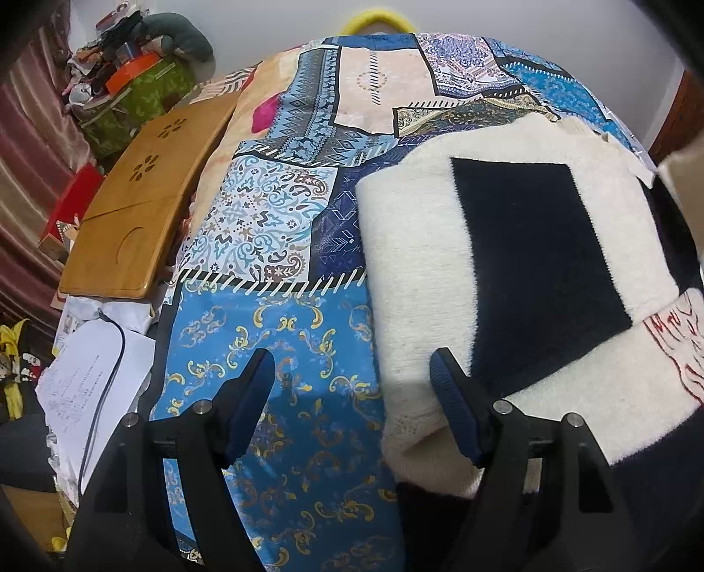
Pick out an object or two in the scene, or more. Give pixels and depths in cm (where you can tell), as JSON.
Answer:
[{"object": "cream sweater", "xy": [418, 246], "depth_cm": 13.9}, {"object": "green bin", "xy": [145, 97]}, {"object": "wooden lap tray", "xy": [145, 193], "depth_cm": 34.6}, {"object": "patchwork quilt", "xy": [281, 334], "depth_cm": 17.9}]

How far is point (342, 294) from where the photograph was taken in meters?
0.175

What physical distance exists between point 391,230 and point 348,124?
274 millimetres

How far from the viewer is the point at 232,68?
1.000 meters

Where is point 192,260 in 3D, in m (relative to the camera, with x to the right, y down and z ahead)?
(-0.134, -0.020, 0.197)

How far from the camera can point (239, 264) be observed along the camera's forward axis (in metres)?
0.200

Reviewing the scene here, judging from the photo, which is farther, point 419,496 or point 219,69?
point 219,69

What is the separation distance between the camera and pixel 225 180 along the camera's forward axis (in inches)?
9.29

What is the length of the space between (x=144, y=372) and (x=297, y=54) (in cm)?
62.1

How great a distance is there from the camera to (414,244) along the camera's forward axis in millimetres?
140

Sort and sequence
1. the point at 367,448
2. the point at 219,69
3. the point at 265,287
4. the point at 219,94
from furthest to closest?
the point at 219,69
the point at 219,94
the point at 265,287
the point at 367,448

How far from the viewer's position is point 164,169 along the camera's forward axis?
0.369 meters

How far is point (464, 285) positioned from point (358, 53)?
1.731 ft

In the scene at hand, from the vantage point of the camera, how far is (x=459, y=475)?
0.081 metres

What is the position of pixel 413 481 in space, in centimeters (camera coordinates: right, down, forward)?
(2.4, 8.0, 8.6)

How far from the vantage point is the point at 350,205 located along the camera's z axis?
209 millimetres

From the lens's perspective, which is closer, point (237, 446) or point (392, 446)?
point (237, 446)

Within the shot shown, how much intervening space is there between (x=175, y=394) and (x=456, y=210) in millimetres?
232
